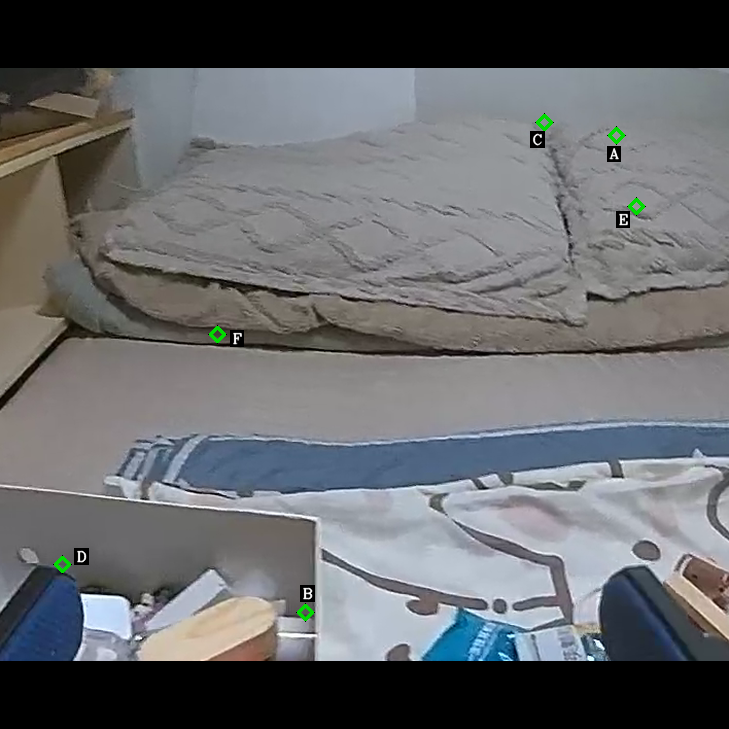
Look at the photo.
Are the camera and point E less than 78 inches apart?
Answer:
yes
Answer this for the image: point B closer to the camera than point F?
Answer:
yes
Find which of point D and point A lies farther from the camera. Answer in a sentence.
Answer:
Ranking point D and point A by depth, the farther comes out as point A.
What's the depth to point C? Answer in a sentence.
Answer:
Looking through the camera, point C is about 43.6 inches away.
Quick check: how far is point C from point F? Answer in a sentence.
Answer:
The estimated distance from point F to point C is 28.6 inches.
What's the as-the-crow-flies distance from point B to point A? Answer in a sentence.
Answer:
The segment joining point B and point A has a length of 37.6 inches.
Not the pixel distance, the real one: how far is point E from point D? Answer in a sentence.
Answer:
distance from point E to point D is roughly 35.4 inches
